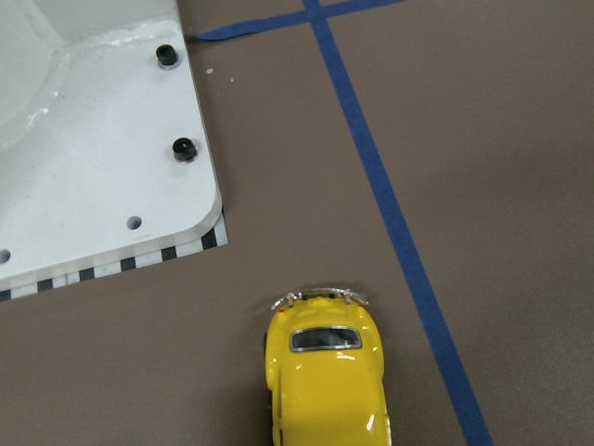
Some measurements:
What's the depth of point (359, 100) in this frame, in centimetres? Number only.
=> 23.2
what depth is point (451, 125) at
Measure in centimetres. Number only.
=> 22.4
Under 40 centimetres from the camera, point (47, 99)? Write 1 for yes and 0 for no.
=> 1
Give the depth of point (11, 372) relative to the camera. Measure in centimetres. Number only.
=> 19.1
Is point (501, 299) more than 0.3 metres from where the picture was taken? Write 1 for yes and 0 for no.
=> 0
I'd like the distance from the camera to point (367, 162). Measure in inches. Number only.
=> 8.6
